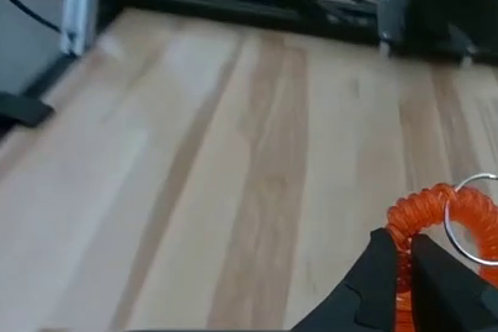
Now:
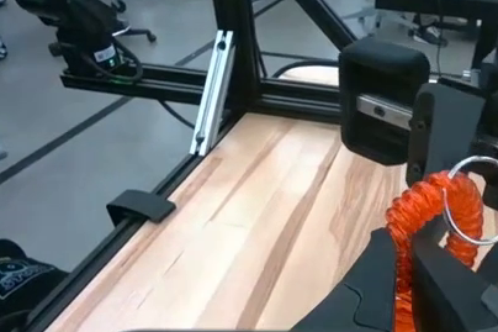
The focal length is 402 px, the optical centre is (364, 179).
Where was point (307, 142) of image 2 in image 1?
[204, 43]
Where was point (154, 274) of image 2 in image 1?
[38, 182]
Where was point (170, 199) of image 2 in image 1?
[45, 102]
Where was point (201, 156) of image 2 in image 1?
[77, 55]
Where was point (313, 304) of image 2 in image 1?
[226, 200]
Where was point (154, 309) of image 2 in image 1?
[45, 216]
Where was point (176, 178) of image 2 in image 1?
[49, 78]
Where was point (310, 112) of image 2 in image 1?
[204, 11]
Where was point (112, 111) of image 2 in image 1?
out of view
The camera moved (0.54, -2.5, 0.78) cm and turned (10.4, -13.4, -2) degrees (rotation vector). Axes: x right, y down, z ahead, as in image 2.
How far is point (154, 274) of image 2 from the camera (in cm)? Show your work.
In image 1: (38, 182)
Lens distortion: small
Without the rotation = (38, 182) rotated by (-10.4, 13.4, 2) degrees = (167, 242)
Disparity in y = 242 − 274 = -32 px
Pixels from centre = 242 − 179 = 63 px
Depth = (focal length × move down − pixels from centre × move ahead) / disparity = (402 × (-2.5) − 63 × 0.78) / (-32) = (-1005 − 49.14) / (-32) = -1054.14 / (-32) = 32.9 cm
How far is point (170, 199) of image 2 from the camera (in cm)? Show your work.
In image 1: (45, 102)
Lens distortion: too large to triangulate
Depth ≈ 39.2 cm
